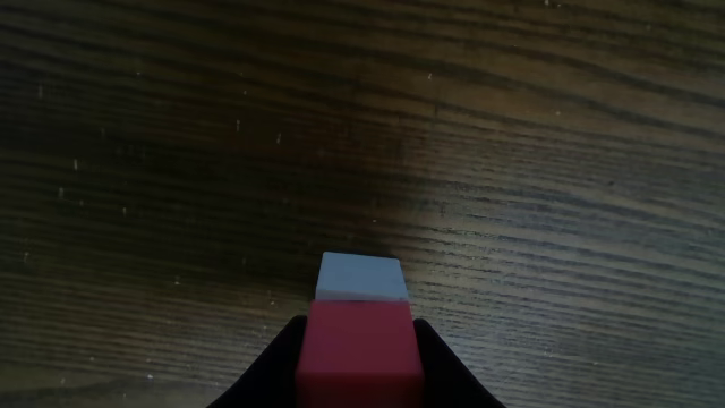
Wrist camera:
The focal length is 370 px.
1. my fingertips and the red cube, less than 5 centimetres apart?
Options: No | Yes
Yes
